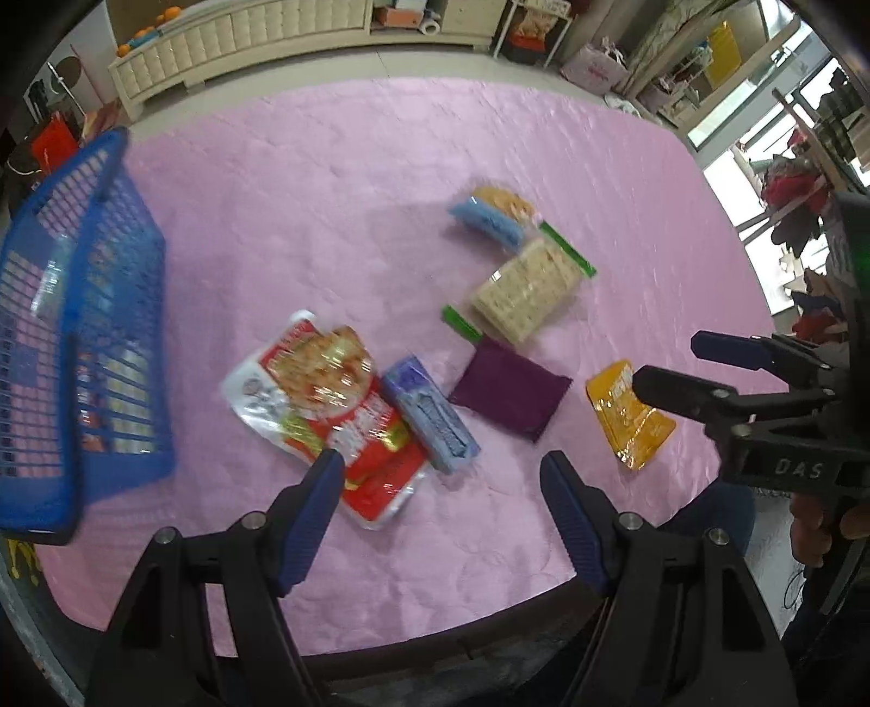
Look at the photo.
Query: Provide the 3D position vector of the cracker pack in the camera's frame, axes x right, y down, z forward, in centimeters.
Result: (6.3, -5.5, 23.7)
